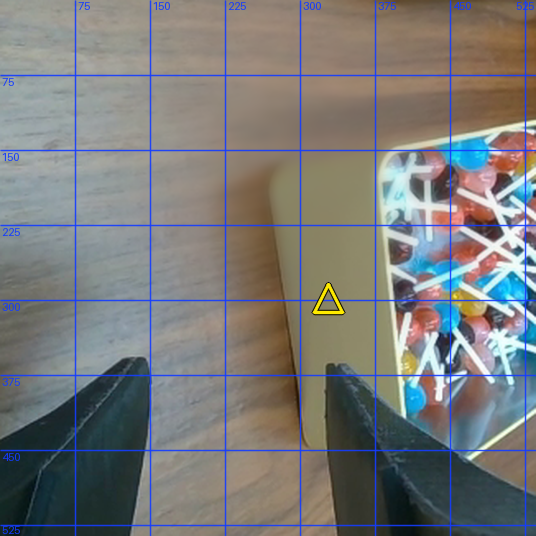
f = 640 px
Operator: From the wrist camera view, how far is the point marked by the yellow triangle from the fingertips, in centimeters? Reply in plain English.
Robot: The straight-line distance between the gripper tips and the point marked by the yellow triangle is 7.4 cm.
